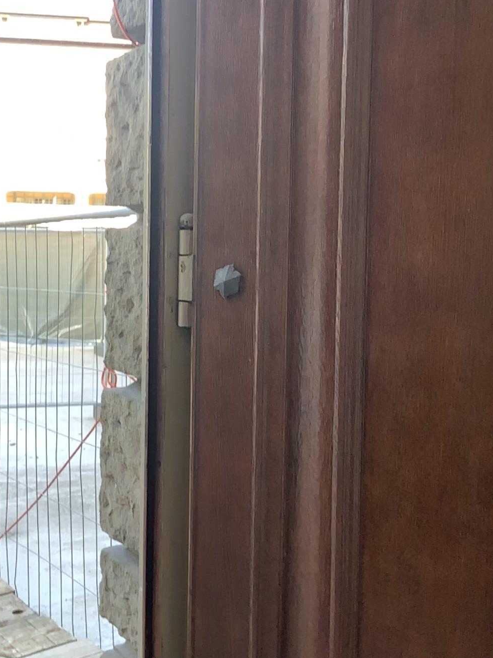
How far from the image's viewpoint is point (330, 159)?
1423 mm

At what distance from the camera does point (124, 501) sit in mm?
2428

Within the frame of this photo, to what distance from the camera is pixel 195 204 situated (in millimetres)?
1579

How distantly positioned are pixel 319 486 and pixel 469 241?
0.50 meters

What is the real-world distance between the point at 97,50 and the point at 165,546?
1512mm

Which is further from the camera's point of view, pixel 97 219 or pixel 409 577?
pixel 97 219

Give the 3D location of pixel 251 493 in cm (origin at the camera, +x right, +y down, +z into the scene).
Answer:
(1, 31, 156)

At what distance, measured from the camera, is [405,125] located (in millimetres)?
1376

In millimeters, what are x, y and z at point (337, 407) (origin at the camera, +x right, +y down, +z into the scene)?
(163, 139, 1456)

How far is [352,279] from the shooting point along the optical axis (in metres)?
1.43

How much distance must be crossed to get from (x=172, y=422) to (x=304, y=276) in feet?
1.42

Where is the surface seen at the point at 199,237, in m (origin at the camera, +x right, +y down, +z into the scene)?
(-0.09, -0.18, 1.58)

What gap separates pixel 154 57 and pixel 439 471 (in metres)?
0.99

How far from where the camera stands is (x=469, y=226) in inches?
52.9

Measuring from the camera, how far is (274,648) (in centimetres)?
157

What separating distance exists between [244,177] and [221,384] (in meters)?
0.40

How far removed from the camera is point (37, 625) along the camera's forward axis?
334cm

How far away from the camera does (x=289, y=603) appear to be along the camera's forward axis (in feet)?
5.04

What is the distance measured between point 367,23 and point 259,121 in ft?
0.85
